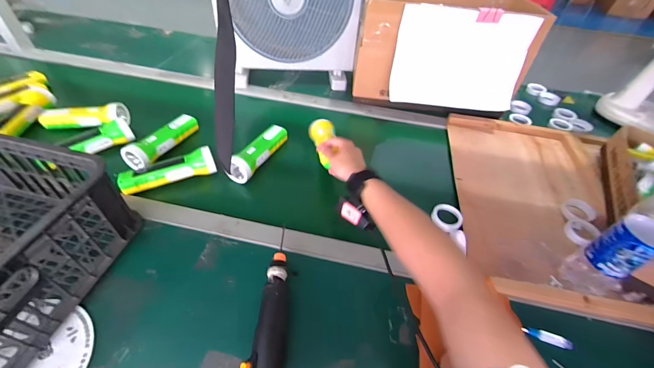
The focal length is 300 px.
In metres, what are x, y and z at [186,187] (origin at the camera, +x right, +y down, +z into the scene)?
(-0.282, 0.007, 0.600)

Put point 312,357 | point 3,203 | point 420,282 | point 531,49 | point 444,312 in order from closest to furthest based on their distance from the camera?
point 444,312 → point 420,282 → point 312,357 → point 3,203 → point 531,49

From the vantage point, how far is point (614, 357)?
1.476ft

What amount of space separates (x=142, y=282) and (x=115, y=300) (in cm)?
3.9

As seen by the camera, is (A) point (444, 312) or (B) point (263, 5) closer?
(A) point (444, 312)

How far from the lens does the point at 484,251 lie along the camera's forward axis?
56.0 cm

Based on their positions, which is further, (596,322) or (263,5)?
(263,5)

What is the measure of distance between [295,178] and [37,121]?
1.971 feet

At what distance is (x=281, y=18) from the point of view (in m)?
0.758

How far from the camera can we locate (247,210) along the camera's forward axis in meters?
0.607

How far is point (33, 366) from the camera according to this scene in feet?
1.190

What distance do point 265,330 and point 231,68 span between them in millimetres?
315

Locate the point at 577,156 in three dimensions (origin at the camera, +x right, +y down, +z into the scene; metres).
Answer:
(0.637, -0.071, 0.756)

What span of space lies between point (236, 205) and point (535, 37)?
0.762 m

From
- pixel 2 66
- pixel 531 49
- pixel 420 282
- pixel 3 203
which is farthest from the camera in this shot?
pixel 2 66

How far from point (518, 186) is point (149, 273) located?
29.38 inches

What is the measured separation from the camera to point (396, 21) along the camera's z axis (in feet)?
2.202

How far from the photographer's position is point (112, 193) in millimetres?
450

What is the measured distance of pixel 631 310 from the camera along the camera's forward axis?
450mm

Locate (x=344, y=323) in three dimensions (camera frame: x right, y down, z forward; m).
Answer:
(0.026, 0.200, 0.428)

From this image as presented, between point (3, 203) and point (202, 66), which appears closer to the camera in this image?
point (3, 203)

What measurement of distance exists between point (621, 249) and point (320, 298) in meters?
0.426

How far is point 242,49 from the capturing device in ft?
2.700
